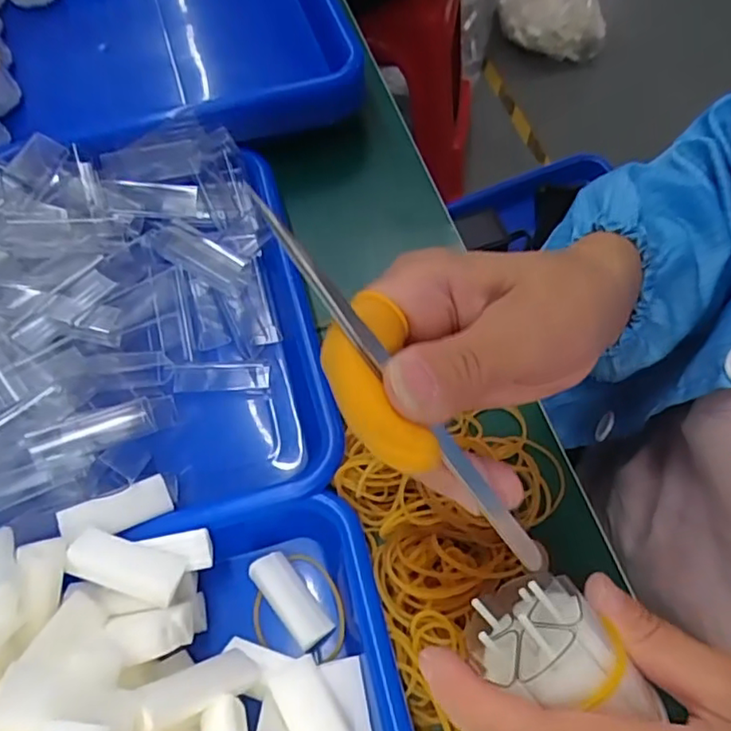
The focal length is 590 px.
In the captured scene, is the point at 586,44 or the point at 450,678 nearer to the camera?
the point at 450,678

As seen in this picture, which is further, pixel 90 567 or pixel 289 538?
pixel 289 538

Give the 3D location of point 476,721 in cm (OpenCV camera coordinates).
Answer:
(3.1, 9.8, 15.9)

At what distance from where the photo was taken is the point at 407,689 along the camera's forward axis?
9.71 inches

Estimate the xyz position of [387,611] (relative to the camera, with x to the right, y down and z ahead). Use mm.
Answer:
(10, 110, 260)

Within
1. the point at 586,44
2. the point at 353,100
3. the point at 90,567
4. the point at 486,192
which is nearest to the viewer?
the point at 90,567

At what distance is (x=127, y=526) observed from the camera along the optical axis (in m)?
0.273

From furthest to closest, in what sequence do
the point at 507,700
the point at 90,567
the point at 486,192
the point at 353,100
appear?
the point at 486,192 → the point at 353,100 → the point at 90,567 → the point at 507,700

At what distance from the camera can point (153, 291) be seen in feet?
1.118

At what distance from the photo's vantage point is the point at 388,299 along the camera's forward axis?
0.582 feet

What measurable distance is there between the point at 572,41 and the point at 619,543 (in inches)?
63.80

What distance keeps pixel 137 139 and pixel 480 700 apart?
379mm

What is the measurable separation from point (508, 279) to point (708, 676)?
0.457ft

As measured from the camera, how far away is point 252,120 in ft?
1.312

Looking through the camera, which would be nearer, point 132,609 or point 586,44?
point 132,609

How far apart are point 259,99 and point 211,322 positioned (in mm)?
151

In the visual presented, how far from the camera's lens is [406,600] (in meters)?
0.257

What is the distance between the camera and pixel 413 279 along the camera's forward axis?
0.601 ft

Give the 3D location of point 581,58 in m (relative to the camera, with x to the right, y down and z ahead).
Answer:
(0.605, -0.853, 1.655)

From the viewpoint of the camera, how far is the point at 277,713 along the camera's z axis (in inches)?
9.08

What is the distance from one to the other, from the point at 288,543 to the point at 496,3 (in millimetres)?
1725

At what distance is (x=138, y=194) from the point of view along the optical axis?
37.3cm

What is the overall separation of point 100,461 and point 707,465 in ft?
0.980
